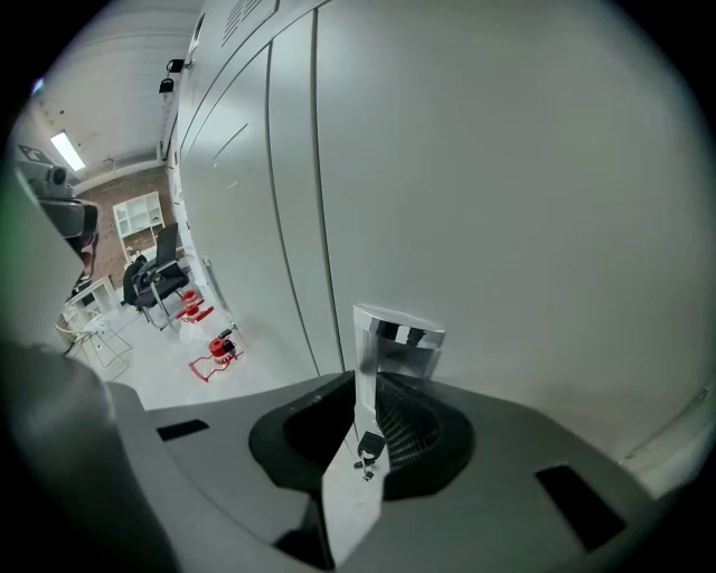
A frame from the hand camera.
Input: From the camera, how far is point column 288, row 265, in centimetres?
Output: That's 10.3 centimetres.
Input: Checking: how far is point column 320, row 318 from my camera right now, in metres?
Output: It's 0.108 metres away.
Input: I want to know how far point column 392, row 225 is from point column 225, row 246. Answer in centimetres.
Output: It comes to 17.5 centimetres.
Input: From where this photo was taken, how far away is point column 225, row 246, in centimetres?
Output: Close to 14.5 centimetres.
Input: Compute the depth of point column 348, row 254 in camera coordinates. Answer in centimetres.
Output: That's 7.8 centimetres.
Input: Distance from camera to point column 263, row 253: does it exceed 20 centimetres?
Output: No.
